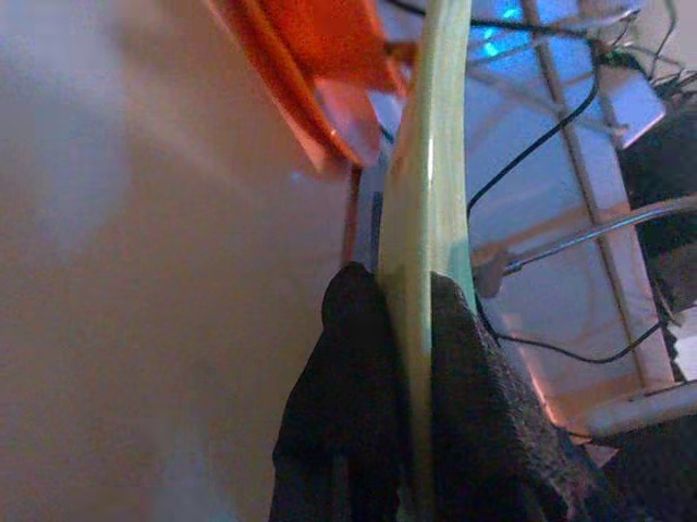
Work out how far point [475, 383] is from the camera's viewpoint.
Roughly 61 mm
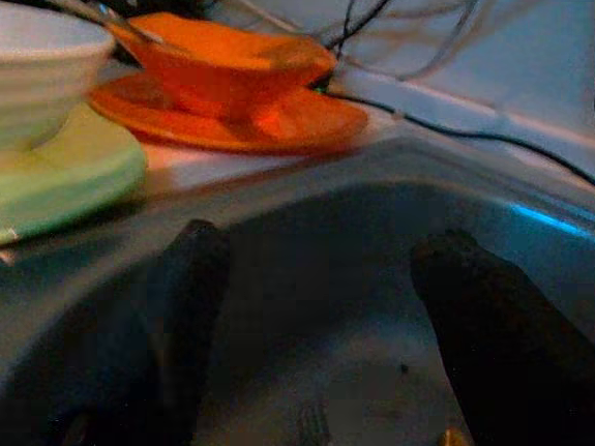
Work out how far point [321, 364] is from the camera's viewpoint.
Roughly 340 mm
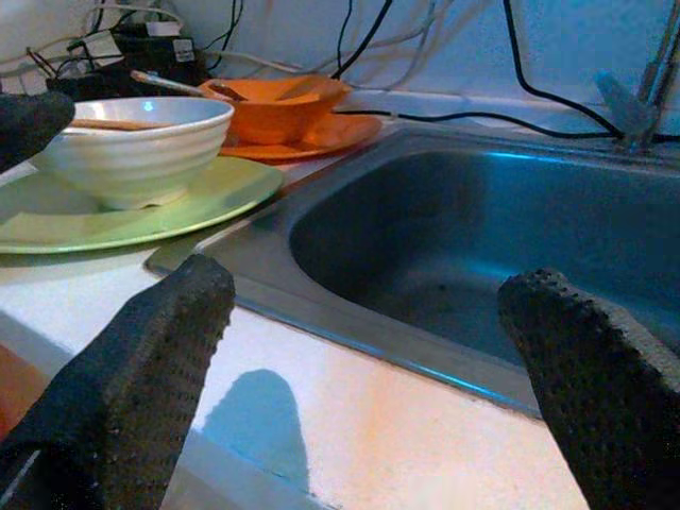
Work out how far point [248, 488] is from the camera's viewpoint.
Roughly 155 mm
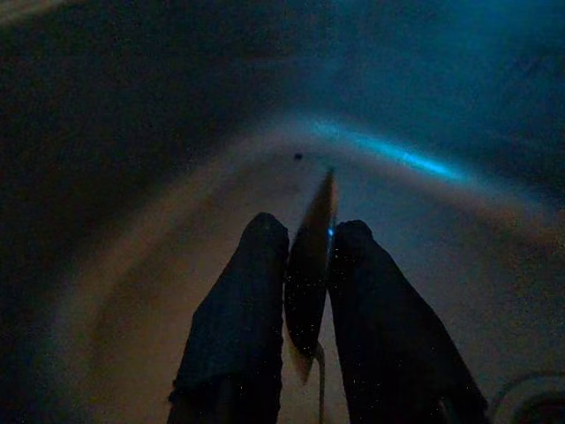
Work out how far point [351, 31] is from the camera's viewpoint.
Roughly 269 mm
